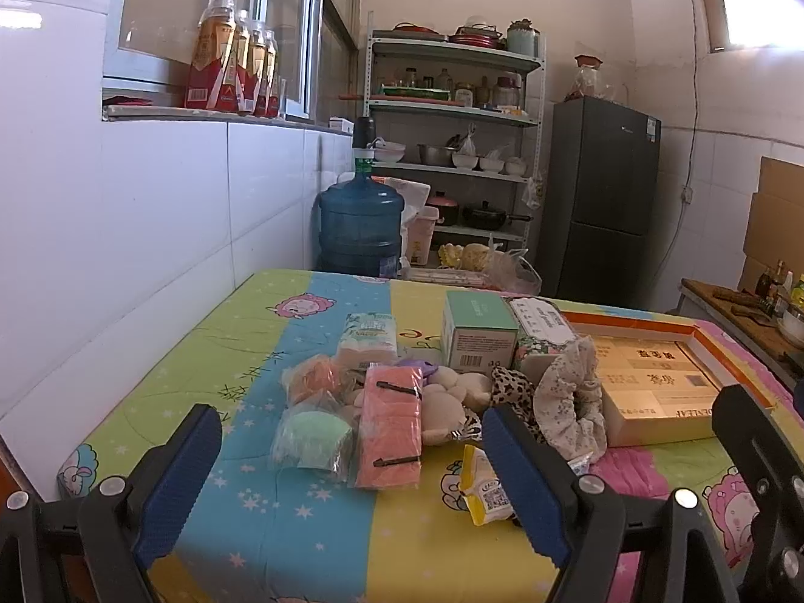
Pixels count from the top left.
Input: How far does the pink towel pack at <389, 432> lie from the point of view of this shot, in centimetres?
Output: It's about 25.3 centimetres away.
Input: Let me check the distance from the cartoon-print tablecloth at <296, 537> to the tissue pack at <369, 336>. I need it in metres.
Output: approx 0.189 metres
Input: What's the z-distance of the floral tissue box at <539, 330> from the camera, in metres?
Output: I'd say 0.343 metres.
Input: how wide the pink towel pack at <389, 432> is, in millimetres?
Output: I'd estimate 45 millimetres.
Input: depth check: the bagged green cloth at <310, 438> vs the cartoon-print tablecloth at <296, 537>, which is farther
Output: That would be the bagged green cloth.
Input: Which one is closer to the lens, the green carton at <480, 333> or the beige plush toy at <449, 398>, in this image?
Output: The beige plush toy is nearer.
